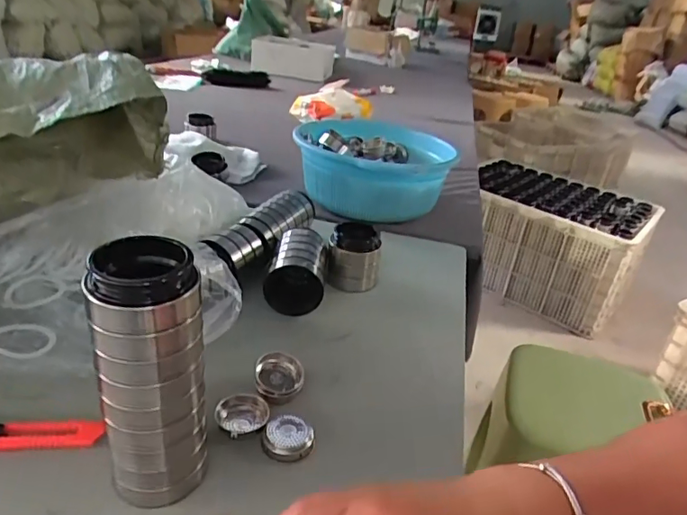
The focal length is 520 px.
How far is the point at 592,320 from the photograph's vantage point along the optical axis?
1900 millimetres

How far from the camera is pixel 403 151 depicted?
1.002 m

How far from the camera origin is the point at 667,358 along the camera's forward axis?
1371 millimetres

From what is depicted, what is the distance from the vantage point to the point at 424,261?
76.6 centimetres

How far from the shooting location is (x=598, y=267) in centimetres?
182.4

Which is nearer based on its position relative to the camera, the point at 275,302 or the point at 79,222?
the point at 79,222

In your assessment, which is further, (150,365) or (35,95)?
(35,95)

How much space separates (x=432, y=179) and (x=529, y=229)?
1.269m

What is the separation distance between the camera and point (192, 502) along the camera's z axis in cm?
38.1

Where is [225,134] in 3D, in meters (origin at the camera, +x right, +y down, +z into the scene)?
(-0.441, -0.462, 1.949)

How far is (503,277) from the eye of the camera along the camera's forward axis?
6.705 ft

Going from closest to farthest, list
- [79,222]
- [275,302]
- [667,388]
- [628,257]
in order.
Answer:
[79,222] < [275,302] < [667,388] < [628,257]

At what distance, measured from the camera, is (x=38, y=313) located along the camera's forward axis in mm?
552

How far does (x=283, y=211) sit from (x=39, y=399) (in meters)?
0.376

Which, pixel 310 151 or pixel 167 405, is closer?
pixel 167 405

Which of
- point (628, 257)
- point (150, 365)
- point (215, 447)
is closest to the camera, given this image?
point (150, 365)

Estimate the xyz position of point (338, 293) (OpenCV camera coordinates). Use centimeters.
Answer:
(-0.6, 4.6, 65.0)

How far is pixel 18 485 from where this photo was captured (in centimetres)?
38.1

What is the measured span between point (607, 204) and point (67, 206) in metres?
1.980

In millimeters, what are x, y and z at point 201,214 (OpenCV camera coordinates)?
(-183, -55, 669)

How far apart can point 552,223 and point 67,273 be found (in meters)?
1.706

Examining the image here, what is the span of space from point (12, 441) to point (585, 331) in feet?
6.277

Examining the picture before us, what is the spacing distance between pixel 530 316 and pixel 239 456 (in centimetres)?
180.0
